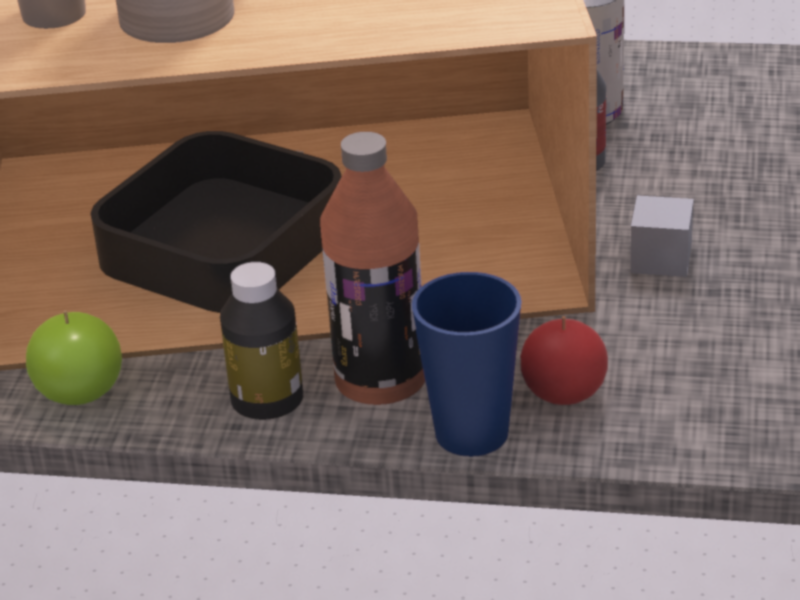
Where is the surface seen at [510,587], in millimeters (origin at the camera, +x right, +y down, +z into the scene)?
(129, 335, 2303)

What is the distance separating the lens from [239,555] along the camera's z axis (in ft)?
7.785

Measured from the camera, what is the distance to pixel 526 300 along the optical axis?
1.482 metres

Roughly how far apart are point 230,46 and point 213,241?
0.805 ft

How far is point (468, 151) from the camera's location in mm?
1664

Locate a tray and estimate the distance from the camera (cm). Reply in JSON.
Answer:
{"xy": [213, 216], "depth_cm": 159.6}

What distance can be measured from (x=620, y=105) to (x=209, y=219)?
37.3cm

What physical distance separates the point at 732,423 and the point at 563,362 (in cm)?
12.5

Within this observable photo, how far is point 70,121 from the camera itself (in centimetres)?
168.1

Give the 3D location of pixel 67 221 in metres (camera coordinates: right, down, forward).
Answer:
(-0.271, -0.064, 1.608)

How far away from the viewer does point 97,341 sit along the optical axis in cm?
138.6

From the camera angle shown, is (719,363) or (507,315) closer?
(507,315)

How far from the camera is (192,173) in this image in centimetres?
163.3

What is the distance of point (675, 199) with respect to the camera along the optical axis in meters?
1.516

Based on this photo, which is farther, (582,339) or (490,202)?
(490,202)

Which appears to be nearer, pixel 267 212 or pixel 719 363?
pixel 719 363

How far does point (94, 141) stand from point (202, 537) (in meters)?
0.826

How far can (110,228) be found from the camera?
4.957 feet
